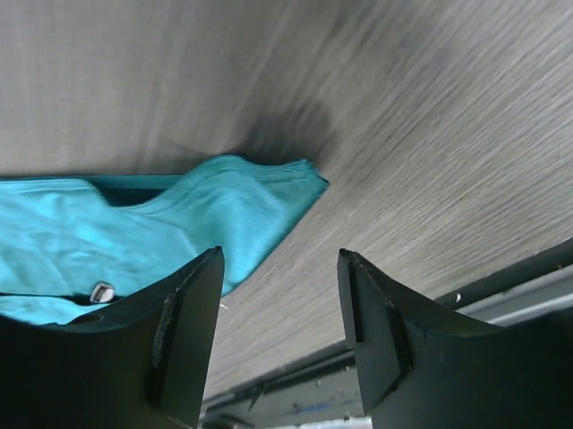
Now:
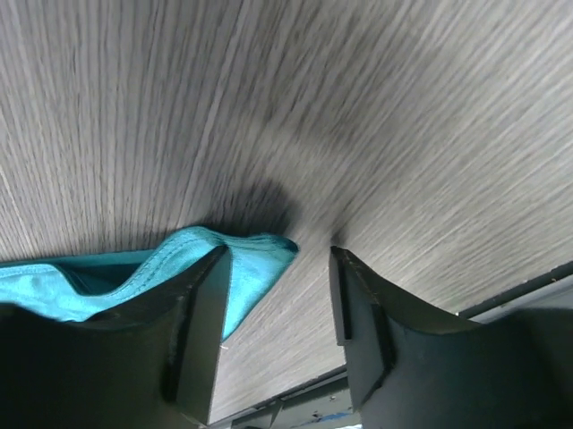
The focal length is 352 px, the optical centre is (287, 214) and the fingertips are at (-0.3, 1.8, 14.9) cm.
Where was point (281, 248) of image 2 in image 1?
[315, 178]
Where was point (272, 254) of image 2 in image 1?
[305, 184]
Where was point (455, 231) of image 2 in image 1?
[480, 184]
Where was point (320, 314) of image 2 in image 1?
[329, 273]
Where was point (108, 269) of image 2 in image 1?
[136, 192]
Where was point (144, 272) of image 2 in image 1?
[169, 197]
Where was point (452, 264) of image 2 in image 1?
[471, 224]
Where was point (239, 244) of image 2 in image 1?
[271, 176]
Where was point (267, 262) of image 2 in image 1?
[295, 195]
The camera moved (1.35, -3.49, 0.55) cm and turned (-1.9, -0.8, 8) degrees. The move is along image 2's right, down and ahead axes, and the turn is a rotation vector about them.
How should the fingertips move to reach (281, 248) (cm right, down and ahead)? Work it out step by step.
Same point in image 1: (315, 178)
Lens distortion: small
Corrected for the turn = (315, 178) rotated by (1.9, 0.8, -8) degrees = (314, 162)
Parallax in y = 162 - 248 = -86 px
Pixels from centre = 162 - 214 = -52 px
Depth = (focal length · move down - pixels from centre · move ahead) / parallax = (352 · (-3.49) - (-52) · 0.55) / (-86) = (-1228.48 - (-28.6)) / (-86) = -1199.88 / (-86) = 14.0 cm
Right of the camera = (x - centre x) · depth / focal length = (281 - 287) · 14.0 / 352 = -0.2 cm
Down from the camera = (y - centre y) · depth / focal length = (248 - 214) · 14.0 / 352 = 1.4 cm
Offset = (right, down, depth) - fingertips = (-0.2, 1.4, 14.0) - (-0.3, 1.8, 14.9) = (0.1, -0.4, -0.9) cm
If I closed now, would that point be between the fingertips? yes
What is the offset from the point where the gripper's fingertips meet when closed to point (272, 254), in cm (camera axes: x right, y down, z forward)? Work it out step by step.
Same point in image 1: (305, 184)
Lens distortion: small
Corrected for the turn = (305, 184) rotated by (1.9, 0.8, -8) degrees = (305, 170)
Parallax in y = 170 - 254 = -84 px
Pixels from centre = 170 - 214 = -44 px
Depth = (focal length · move down - pixels from centre · move ahead) / parallax = (352 · (-3.49) - (-44) · 0.55) / (-84) = (-1228.48 - (-24.2)) / (-84) = -1204.28 / (-84) = 14.3 cm
Right of the camera = (x - centre x) · depth / focal length = (272 - 287) · 14.3 / 352 = -0.6 cm
Down from the camera = (y - centre y) · depth / focal length = (254 - 214) · 14.3 / 352 = 1.6 cm
Offset = (right, down, depth) - fingertips = (-0.6, 1.6, 14.3) - (-0.3, 1.8, 14.9) = (-0.3, -0.2, -0.6) cm
If I closed now, would that point be between the fingertips? yes
